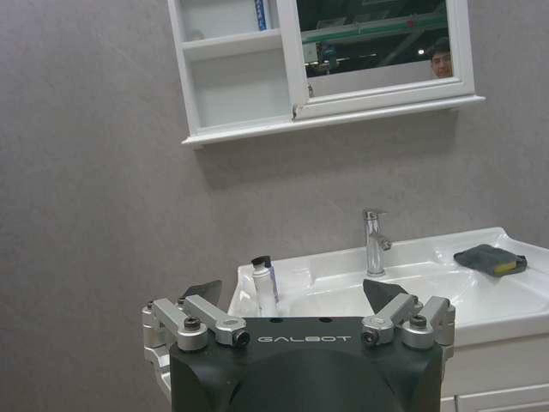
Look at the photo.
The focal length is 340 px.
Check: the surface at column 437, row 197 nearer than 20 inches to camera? no
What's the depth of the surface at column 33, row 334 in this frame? 41.4 inches
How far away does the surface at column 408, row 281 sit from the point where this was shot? 36.0 inches
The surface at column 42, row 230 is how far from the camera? 39.8 inches
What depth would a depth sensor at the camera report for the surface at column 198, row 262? 40.6 inches
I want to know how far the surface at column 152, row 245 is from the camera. 40.3 inches
